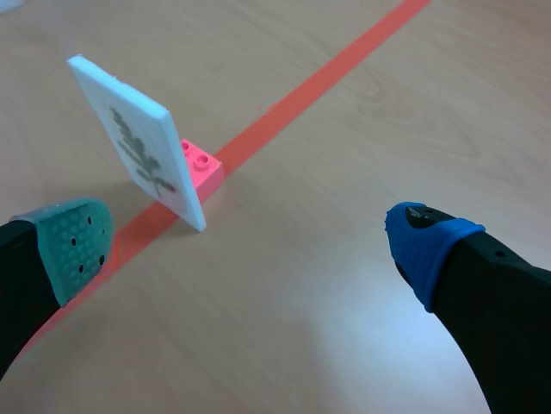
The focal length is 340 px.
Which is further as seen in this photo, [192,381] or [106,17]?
[106,17]

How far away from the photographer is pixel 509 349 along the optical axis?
6.6 centimetres

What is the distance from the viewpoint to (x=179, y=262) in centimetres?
19.1

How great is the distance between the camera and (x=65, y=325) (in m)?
0.172

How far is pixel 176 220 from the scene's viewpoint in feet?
0.670

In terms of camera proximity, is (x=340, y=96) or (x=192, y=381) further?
(x=340, y=96)

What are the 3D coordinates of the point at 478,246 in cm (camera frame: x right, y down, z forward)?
(4.5, 0.9, 7.6)

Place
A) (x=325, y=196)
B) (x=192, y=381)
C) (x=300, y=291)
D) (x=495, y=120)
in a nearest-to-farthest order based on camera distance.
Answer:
(x=192, y=381), (x=300, y=291), (x=325, y=196), (x=495, y=120)

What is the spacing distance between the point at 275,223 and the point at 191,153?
0.068m

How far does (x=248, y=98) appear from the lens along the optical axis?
25.7cm

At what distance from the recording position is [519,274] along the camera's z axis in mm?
63

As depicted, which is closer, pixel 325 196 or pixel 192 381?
pixel 192 381

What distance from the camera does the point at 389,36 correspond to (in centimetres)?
30.2

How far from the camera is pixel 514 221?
0.697ft

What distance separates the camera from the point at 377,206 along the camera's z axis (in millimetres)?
214

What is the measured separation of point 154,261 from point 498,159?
23.9cm

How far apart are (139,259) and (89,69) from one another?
10.3cm

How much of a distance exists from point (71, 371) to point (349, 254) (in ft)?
0.508

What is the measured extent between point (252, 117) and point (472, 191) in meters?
0.160

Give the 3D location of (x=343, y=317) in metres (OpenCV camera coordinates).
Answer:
(0.033, 0.060, 0.179)

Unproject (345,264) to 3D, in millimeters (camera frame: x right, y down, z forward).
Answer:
(37, 34, 194)

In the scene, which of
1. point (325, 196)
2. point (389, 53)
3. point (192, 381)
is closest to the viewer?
point (192, 381)
